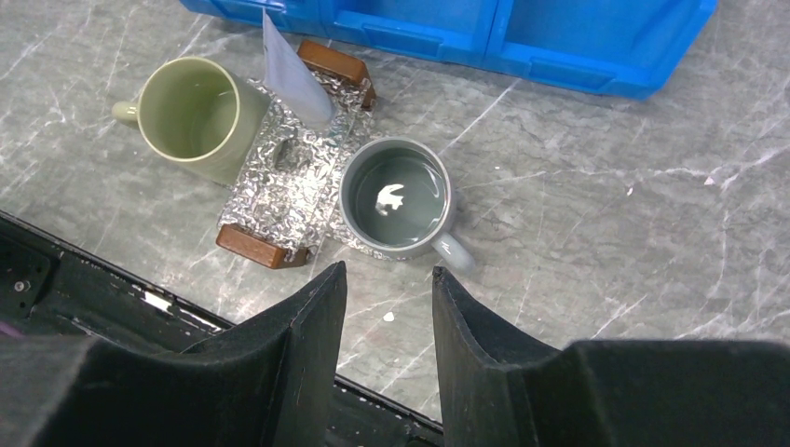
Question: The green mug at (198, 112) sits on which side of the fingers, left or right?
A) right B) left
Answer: B

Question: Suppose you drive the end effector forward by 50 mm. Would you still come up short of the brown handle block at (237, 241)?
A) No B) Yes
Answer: B

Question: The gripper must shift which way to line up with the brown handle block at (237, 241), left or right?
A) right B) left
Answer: B

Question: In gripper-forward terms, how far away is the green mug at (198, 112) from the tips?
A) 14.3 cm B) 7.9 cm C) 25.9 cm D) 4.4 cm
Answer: C

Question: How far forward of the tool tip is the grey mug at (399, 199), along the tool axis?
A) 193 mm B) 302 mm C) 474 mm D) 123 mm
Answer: A

